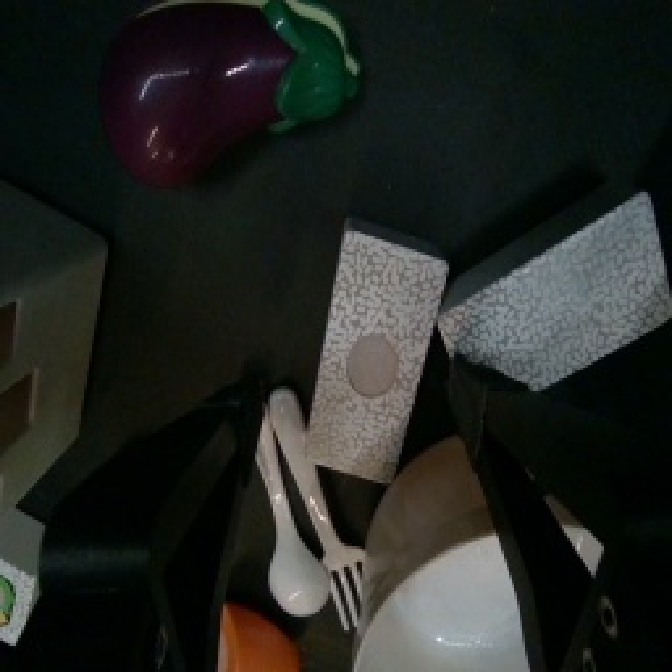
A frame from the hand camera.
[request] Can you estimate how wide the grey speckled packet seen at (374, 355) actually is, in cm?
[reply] Maybe 3.6 cm.
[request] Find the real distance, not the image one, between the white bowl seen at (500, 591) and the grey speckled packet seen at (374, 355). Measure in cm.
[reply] approx 11.5 cm
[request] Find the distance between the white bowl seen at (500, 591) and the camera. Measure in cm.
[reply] Approximately 19.2 cm.
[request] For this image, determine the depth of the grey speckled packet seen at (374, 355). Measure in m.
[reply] Estimated at 0.148 m.
